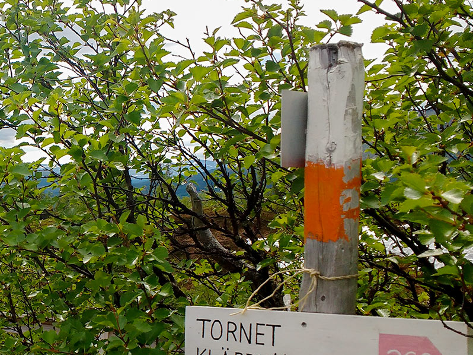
Q1. Please check if the orange paint stripe on post at [331, 202]'s width goes beyond 0.06 meters.
a: No
b: Yes
A1. b: Yes

Q2. How far into the scene is the orange paint stripe on post at [331, 202], counting from the camera?
a: 0.54 meters
b: 0.85 meters
c: 1.33 meters
A2. c: 1.33 meters

